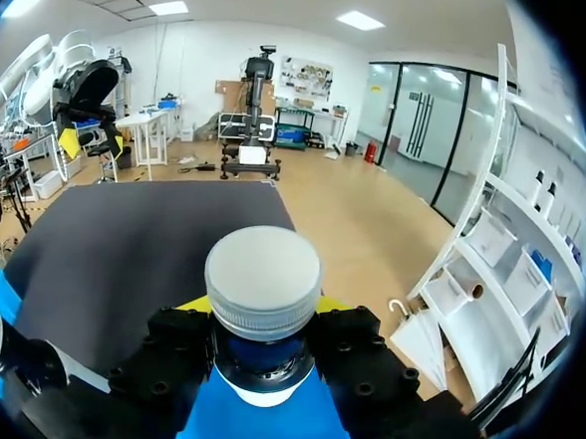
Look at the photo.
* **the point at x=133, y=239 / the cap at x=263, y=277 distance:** 38 centimeters
